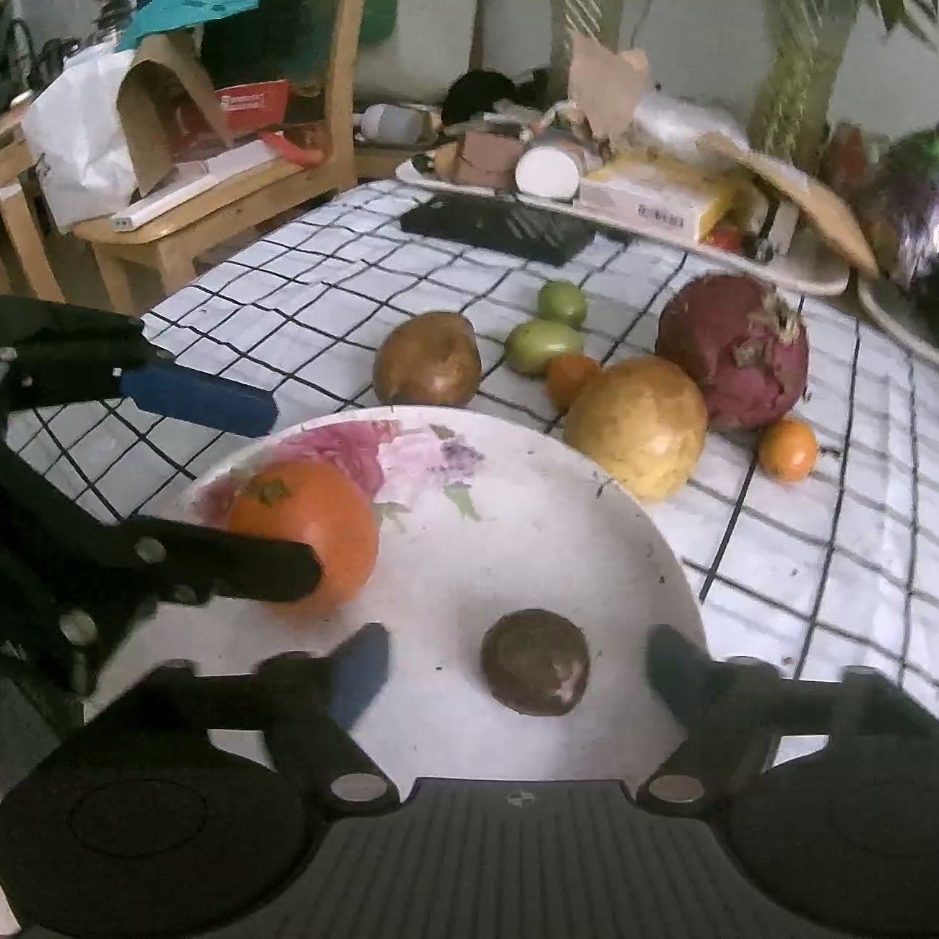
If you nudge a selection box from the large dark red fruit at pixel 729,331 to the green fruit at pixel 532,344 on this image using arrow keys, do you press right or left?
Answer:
left
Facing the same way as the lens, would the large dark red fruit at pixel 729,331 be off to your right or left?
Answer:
right
